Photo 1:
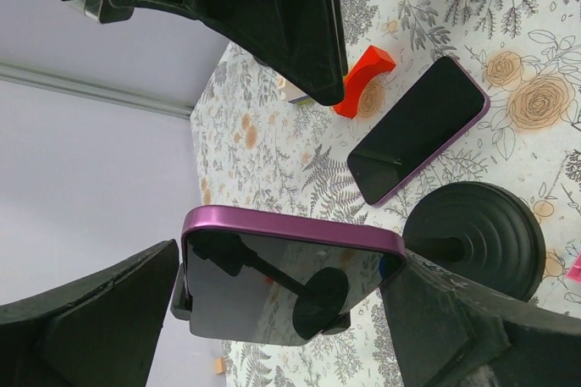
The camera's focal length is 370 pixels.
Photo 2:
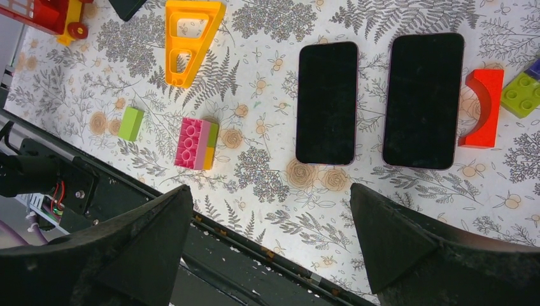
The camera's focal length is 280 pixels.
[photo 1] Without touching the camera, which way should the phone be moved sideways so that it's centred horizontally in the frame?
left
